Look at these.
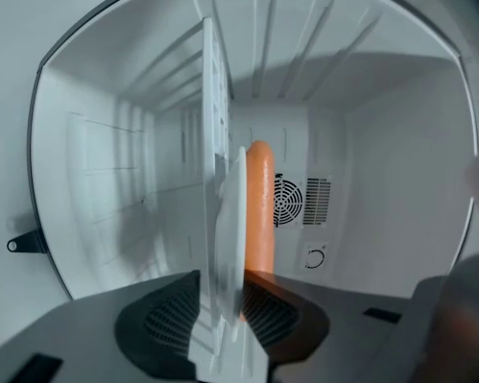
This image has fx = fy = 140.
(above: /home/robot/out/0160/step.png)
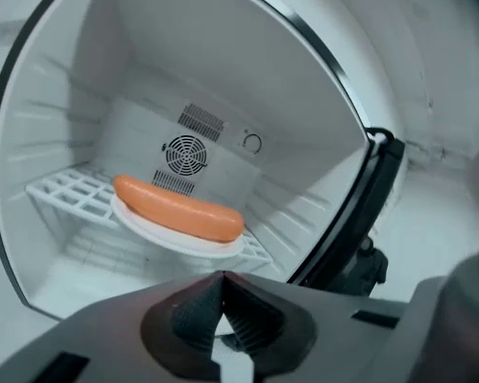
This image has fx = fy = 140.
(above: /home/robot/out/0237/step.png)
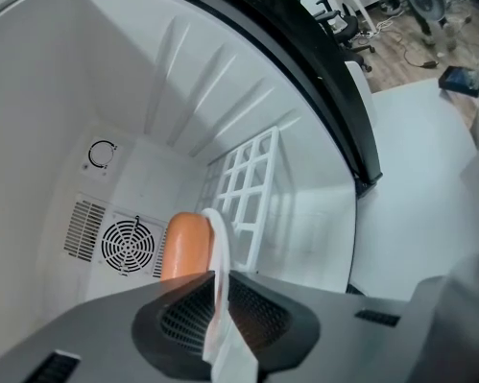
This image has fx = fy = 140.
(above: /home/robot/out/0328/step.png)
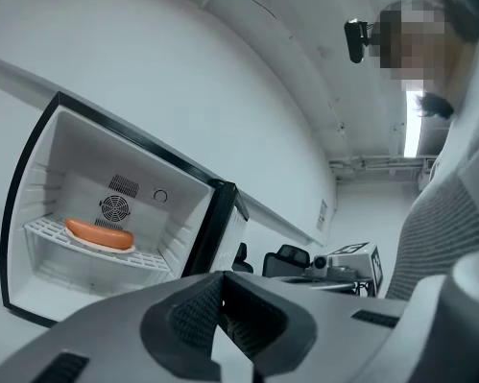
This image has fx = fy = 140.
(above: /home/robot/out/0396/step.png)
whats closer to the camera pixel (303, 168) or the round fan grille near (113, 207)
round fan grille near (113, 207)
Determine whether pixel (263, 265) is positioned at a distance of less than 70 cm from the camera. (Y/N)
N
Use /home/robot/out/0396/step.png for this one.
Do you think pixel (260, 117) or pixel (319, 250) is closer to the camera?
pixel (260, 117)
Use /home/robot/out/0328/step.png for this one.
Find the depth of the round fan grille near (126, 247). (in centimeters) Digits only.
16.9
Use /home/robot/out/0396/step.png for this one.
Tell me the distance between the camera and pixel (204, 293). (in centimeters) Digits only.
7.7
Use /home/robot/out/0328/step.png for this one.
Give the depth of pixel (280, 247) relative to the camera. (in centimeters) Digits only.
26.4
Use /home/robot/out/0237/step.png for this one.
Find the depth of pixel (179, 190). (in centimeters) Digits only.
29.2
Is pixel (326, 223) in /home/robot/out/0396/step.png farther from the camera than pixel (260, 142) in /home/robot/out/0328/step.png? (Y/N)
Y
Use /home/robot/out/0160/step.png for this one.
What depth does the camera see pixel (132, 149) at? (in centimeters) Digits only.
19.7
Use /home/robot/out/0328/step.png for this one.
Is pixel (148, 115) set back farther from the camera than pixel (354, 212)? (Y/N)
N
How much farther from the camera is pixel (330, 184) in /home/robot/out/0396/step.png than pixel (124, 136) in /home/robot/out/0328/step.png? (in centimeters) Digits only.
247.1
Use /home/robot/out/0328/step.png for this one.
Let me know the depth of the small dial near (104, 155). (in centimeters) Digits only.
16.6
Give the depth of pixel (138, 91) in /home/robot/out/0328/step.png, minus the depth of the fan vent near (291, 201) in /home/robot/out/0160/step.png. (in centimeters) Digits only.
-13.7
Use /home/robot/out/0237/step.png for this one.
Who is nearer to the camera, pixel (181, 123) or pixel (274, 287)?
pixel (274, 287)
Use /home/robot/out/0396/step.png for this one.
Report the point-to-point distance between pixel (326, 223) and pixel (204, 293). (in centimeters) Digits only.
301.6
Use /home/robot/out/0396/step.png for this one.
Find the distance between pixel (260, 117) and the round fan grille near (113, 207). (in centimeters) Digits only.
136.6
